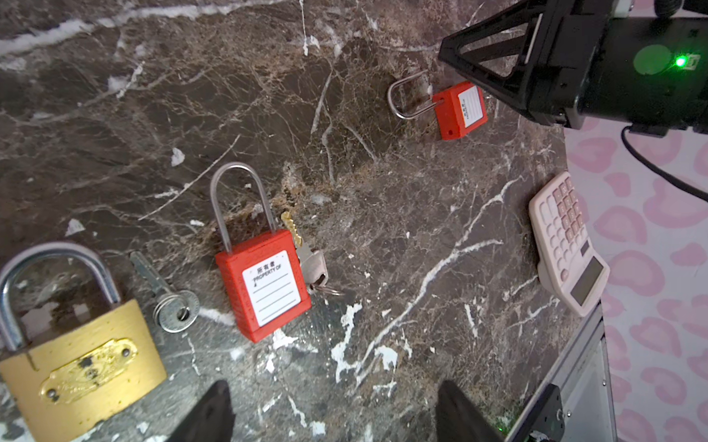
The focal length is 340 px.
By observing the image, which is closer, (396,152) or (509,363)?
(396,152)

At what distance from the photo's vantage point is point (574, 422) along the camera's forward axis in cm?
51.8

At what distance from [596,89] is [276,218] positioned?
0.669ft

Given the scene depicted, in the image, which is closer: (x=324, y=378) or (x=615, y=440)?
(x=324, y=378)

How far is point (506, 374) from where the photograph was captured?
39.4 centimetres

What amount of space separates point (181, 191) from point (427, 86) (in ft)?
0.72

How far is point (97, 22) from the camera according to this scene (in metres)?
0.14

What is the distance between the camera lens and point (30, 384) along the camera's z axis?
0.393 ft

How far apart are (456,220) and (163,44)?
26.5 centimetres

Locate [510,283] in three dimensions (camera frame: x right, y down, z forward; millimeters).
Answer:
(175, 66, 397)

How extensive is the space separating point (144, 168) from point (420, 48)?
23.4 centimetres

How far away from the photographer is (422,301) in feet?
0.96

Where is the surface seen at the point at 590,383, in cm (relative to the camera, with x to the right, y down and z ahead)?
(36.8, 23.8, 56.4)

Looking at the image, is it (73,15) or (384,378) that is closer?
(73,15)

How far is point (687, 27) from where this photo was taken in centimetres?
18.7

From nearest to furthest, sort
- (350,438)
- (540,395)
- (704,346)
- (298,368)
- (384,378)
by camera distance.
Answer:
(298,368), (350,438), (384,378), (540,395), (704,346)

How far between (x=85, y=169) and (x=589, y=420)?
715mm

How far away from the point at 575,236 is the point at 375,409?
14.13 inches

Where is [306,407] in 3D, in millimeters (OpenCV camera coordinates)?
(-31, 112, 219)

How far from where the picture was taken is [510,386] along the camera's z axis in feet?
1.31

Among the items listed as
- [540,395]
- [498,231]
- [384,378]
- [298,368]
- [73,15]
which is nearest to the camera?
[73,15]

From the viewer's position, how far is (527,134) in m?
0.42

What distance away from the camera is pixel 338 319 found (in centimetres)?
23.5
